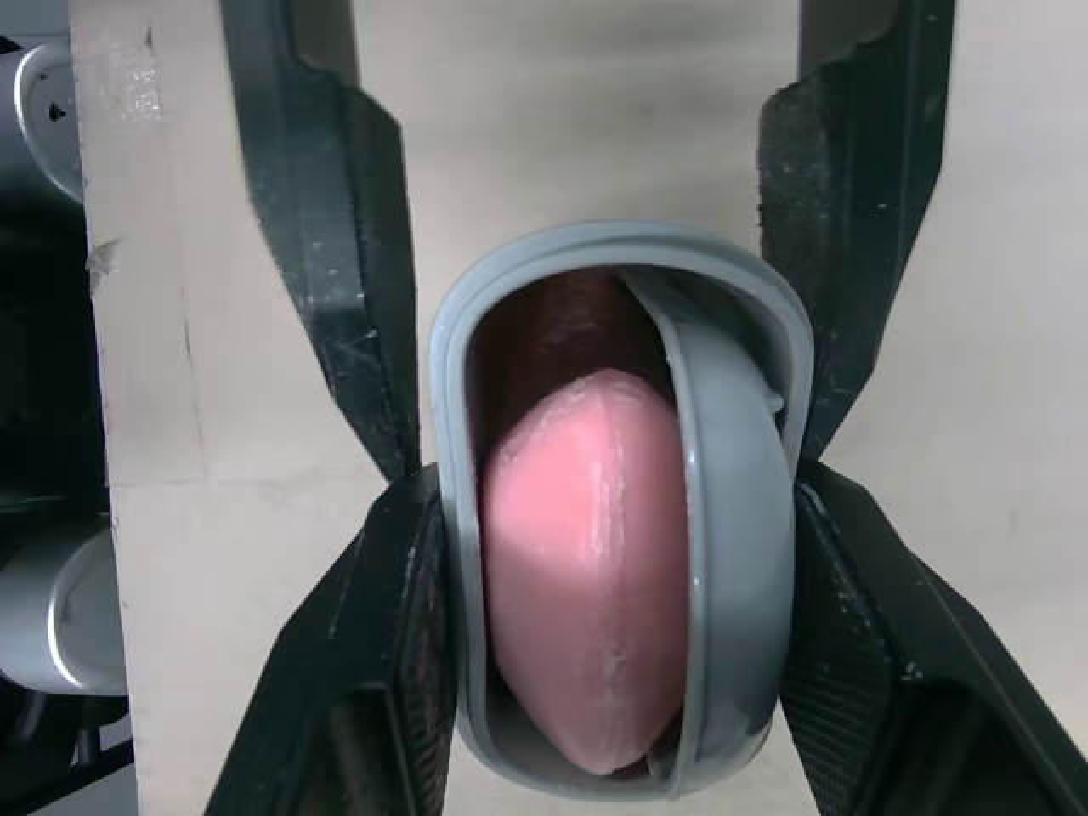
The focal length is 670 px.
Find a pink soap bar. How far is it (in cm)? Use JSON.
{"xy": [583, 485], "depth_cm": 6.2}
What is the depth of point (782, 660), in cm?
7.0
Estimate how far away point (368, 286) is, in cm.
7.3
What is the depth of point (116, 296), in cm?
20.5
